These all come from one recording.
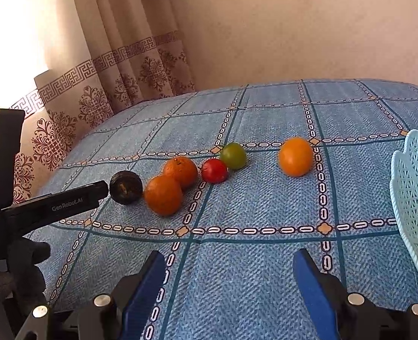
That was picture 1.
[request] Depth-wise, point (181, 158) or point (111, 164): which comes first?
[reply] point (181, 158)
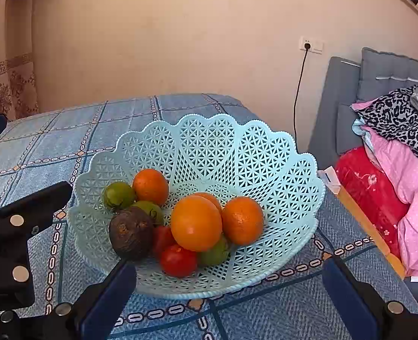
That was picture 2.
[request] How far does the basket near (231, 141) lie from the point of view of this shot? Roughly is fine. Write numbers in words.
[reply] eleven inches
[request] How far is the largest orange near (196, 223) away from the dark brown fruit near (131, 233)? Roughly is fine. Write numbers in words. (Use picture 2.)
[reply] two inches
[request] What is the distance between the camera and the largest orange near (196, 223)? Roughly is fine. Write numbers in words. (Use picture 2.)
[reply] six inches
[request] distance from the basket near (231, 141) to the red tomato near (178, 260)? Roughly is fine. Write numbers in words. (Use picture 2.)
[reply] six inches
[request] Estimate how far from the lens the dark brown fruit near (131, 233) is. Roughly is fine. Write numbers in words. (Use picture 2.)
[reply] six inches
